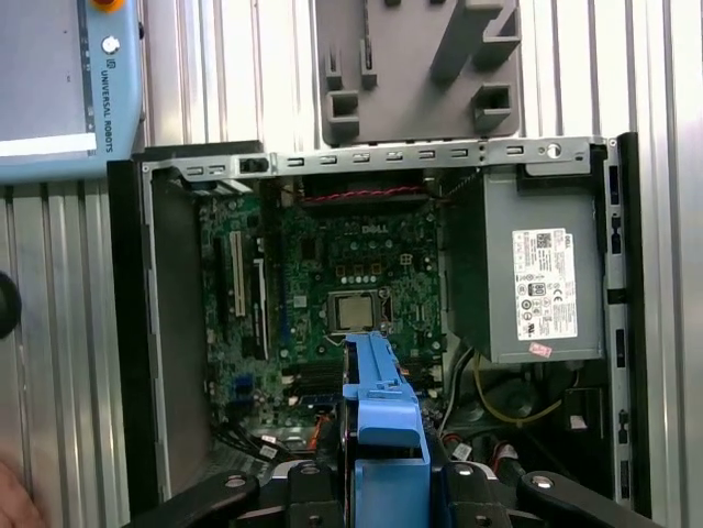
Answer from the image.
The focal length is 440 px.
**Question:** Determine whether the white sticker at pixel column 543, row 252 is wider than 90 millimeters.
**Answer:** no

